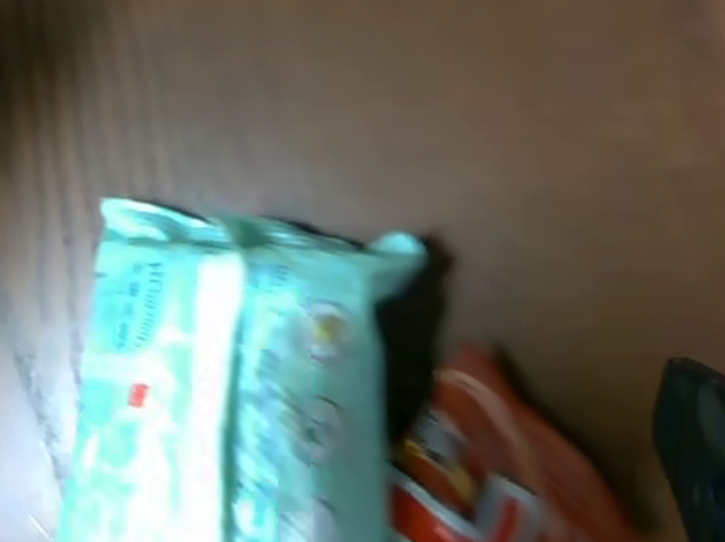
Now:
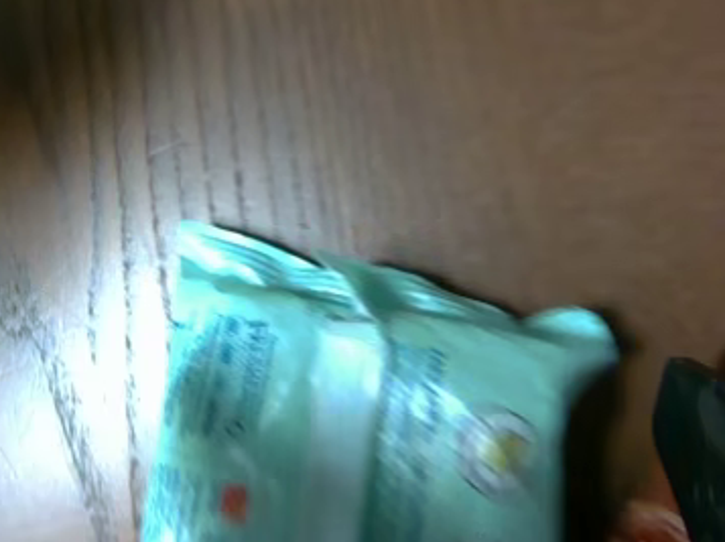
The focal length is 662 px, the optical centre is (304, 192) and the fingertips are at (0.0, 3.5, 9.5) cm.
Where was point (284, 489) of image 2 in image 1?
[175, 380]
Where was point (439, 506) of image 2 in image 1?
[282, 374]
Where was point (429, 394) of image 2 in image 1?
[275, 297]
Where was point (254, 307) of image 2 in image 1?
[155, 253]
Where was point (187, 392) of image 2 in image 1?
[106, 321]
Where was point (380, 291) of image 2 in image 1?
[251, 233]
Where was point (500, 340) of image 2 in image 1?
[331, 255]
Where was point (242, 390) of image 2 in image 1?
[145, 314]
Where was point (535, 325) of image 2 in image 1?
[368, 248]
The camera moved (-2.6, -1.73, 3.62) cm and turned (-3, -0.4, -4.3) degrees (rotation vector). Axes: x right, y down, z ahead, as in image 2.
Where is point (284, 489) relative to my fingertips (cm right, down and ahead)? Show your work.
Match in image 1: (175, 380)
Lens distortion: small
Without the rotation = (175, 380) rotated by (3, 0.4, 4.3) degrees = (169, 333)
Parallax in y = 333 - 489 = -156 px
Pixels from centre = 333 - 192 = 141 px
Depth = (focal length * move down - pixels from centre * move ahead) / parallax = (662 * (-1.73) - 141 * 3.62) / (-156) = (-1145.26 - 510.42) / (-156) = -1655.68 / (-156) = 10.6 cm
Right of the camera = (x - centre x) * depth / focal length = (284 - 304) * 10.6 / 662 = -0.3 cm
Down from the camera = (y - centre y) * depth / focal length = (489 - 192) * 10.6 / 662 = 4.8 cm
Offset = (right, down, depth) - fingertips = (-0.3, 4.8, 10.6) - (0.0, 3.5, 9.5) = (-0.3, 1.3, 1.1) cm
If I closed now, would that point be between the fingertips? maybe
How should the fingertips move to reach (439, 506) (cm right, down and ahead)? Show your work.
Match in image 1: (282, 374)
Lens distortion: small
Without the rotation = (282, 374) rotated by (3, 0.4, 4.3) degrees = (275, 335)
Parallax in y = 335 - 506 = -171 px
Pixels from centre = 335 - 192 = 143 px
Depth = (focal length * move down - pixels from centre * move ahead) / parallax = (662 * (-1.73) - 143 * 3.62) / (-171) = (-1145.26 - 517.66) / (-171) = -1662.92 / (-171) = 9.7 cm
Right of the camera = (x - centre x) * depth / focal length = (439 - 304) * 9.7 / 662 = 2.0 cm
Down from the camera = (y - centre y) * depth / focal length = (506 - 192) * 9.7 / 662 = 4.6 cm
Offset = (right, down, depth) - fingertips = (2.0, 4.6, 9.7) - (0.0, 3.5, 9.5) = (2.0, 1.1, 0.2) cm
If I closed now, would that point be between the fingertips? maybe
